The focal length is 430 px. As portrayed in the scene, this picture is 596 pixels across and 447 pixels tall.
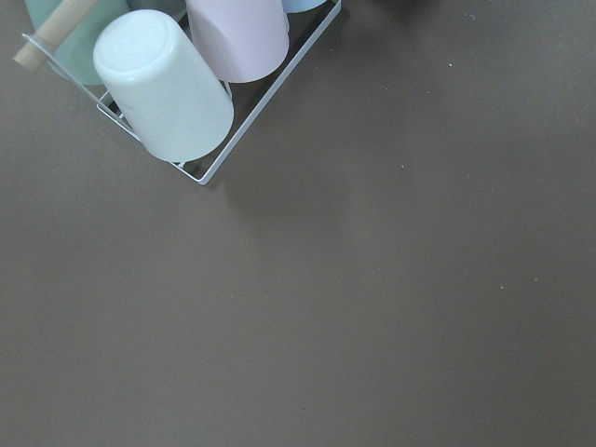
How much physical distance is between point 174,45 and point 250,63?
7.0 cm

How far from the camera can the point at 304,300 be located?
1.276 feet

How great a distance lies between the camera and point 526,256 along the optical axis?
384 mm

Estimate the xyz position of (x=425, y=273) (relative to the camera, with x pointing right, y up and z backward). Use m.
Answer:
(0.113, -0.042, -0.386)

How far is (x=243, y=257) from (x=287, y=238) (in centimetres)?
4.4

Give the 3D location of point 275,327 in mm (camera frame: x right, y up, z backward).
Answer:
(-21, -90, -387)

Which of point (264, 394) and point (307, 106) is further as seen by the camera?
point (307, 106)

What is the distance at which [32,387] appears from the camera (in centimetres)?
39.1

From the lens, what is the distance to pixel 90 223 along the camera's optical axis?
41.1 centimetres

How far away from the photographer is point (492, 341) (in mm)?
374

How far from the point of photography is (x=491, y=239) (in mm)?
388

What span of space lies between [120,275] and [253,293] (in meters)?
0.126

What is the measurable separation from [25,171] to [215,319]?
239mm

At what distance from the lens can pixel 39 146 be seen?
0.426 metres

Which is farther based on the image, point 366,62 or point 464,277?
point 366,62

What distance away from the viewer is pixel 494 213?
39.1 cm

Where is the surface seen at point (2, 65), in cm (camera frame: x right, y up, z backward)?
(-30.4, 16.5, -44.2)

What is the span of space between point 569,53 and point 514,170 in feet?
0.424

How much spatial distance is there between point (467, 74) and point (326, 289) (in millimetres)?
244

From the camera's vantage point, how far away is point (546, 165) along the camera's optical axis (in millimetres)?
395
